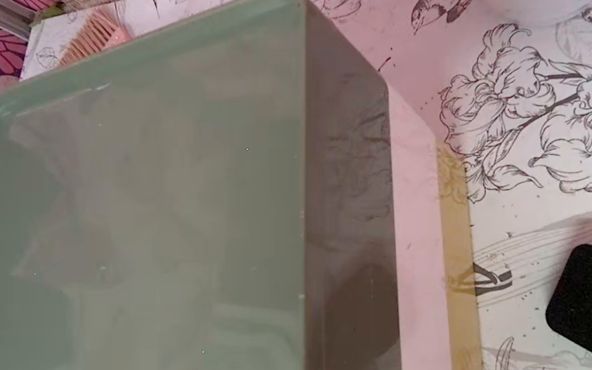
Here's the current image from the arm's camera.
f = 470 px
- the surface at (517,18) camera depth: 30.6 cm
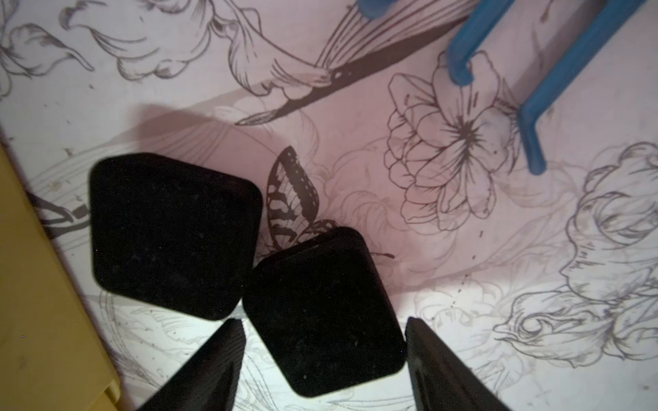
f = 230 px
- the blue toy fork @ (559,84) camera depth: 7.7 cm
